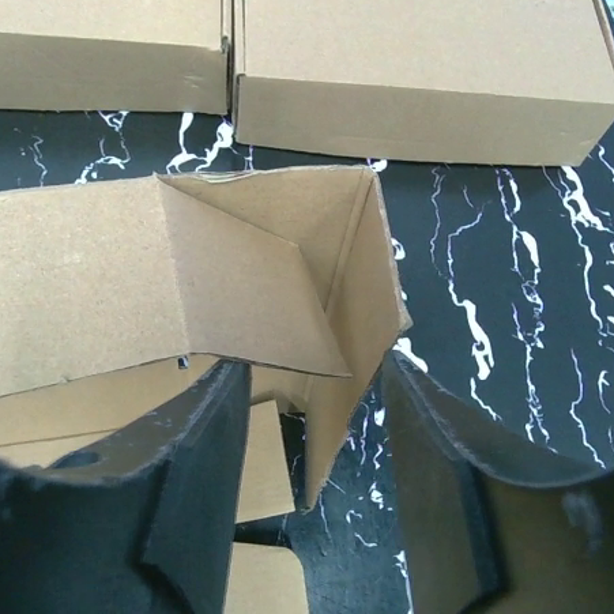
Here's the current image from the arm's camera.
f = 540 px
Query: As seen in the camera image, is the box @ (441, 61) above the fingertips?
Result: yes
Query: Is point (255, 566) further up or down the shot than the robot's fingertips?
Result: down
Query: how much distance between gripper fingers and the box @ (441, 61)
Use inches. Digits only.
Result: 10.3
